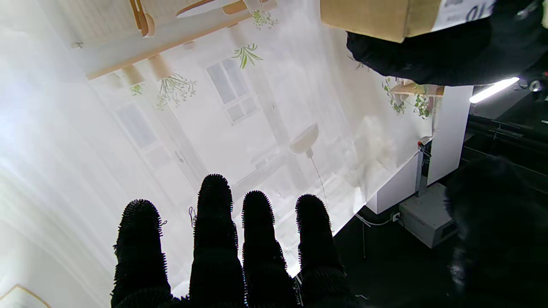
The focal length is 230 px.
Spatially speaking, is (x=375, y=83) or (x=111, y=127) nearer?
(x=111, y=127)

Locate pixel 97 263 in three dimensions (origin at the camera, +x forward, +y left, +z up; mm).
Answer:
(507, 375, -234)

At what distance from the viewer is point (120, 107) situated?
493 millimetres

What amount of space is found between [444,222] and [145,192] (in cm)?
232.2

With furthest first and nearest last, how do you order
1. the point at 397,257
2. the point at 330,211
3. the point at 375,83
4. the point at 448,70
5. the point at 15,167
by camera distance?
the point at 397,257
the point at 375,83
the point at 330,211
the point at 15,167
the point at 448,70

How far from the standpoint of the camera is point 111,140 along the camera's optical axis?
0.49 m

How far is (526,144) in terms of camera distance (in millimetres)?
2475

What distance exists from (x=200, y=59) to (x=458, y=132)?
2.54 m

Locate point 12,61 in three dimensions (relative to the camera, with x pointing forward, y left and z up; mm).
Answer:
(377, 424, 158)

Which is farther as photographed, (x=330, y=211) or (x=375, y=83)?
(x=375, y=83)

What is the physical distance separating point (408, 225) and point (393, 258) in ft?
1.14

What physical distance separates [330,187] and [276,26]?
0.56 m

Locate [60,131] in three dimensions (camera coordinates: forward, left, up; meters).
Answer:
(0.445, 0.401, 0.050)

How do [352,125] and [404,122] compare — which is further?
[404,122]

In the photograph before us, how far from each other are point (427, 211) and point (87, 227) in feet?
8.00

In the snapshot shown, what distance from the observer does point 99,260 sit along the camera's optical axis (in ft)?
1.67

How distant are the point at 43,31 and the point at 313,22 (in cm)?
65.4

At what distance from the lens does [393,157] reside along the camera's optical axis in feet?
3.70

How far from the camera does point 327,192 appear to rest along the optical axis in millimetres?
857

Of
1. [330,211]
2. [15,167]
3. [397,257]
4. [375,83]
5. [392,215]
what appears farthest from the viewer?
[392,215]

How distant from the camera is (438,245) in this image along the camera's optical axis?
6.862 feet

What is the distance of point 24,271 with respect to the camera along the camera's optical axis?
43.9cm

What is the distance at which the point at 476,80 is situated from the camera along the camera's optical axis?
8.13 inches
